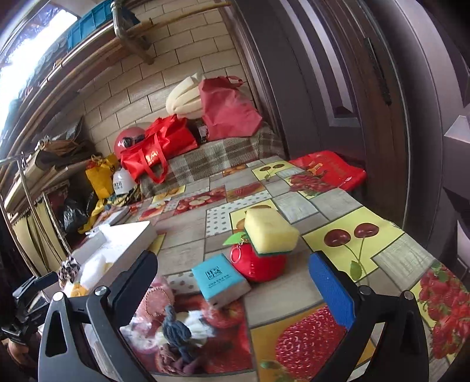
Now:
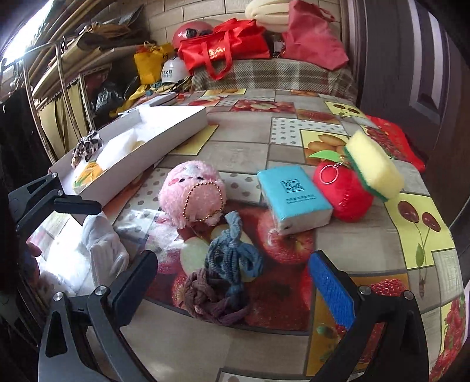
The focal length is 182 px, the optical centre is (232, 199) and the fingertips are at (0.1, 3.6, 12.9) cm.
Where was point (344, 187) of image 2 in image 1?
[248, 259]
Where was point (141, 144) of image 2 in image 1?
[110, 265]
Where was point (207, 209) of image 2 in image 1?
[161, 306]
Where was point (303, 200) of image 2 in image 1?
[220, 281]
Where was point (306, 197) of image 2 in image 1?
[222, 278]
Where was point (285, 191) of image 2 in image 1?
[208, 278]
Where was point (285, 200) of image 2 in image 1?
[208, 286]
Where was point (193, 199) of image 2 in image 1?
[149, 303]
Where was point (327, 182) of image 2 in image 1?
[236, 261]
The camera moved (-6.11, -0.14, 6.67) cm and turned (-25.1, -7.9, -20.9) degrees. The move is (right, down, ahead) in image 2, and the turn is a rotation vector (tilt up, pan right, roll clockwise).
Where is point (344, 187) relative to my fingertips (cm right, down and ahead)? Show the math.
Match in image 1: (248, 259)
Lens distortion: too large to triangulate
Estimated depth ≈ 13.4 cm
Right of the camera ≈ 9.5 cm
Down from the camera ≈ -1.0 cm
Offset = (right, down, depth) - fingertips = (9.5, -1.0, 13.4) - (0.1, 3.6, 12.9) = (9.4, -4.6, 0.5) cm
Would closing now pinch that exact spot? no
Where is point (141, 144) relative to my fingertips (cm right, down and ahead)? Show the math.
Match in image 1: (110, 265)
Lens distortion: too large to triangulate
Estimated depth ≈ 25.1 cm
Right of the camera ≈ -14.4 cm
Down from the camera ≈ -8.7 cm
Offset = (right, down, depth) - fingertips = (-14.4, -8.7, 25.1) - (0.1, 3.6, 12.9) = (-14.5, -12.3, 12.2) cm
Would closing now pinch that exact spot? no
